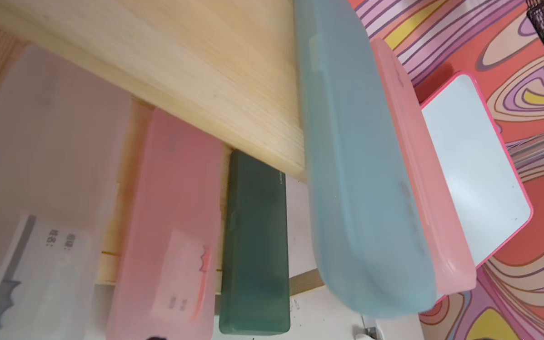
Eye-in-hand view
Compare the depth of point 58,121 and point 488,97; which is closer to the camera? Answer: point 58,121
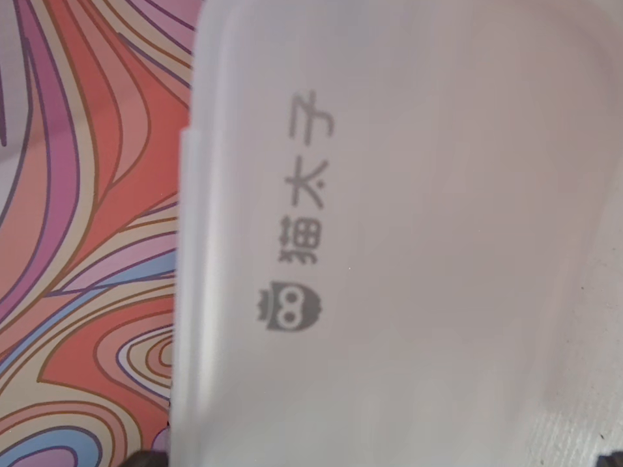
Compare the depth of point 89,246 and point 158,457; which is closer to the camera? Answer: point 158,457
